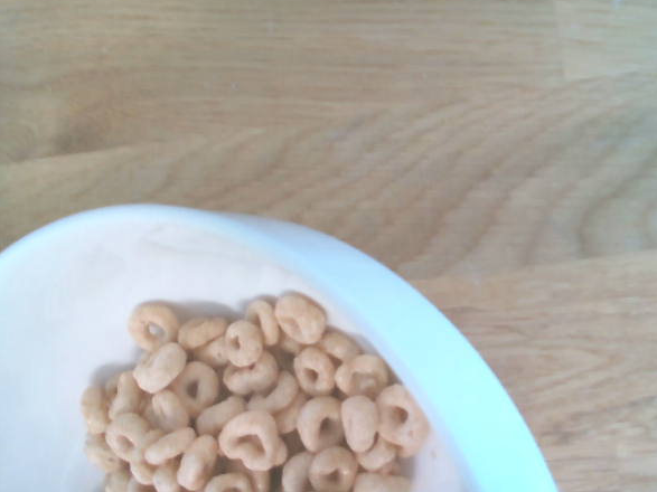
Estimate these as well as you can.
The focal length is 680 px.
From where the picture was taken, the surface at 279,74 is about 20.1 cm away.
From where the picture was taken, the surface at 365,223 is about 19.6 cm away.
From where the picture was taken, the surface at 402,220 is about 19.5 cm away.
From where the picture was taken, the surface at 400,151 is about 19.6 cm away.
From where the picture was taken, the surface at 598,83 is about 19.1 cm away.
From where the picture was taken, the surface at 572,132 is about 19.2 cm away.
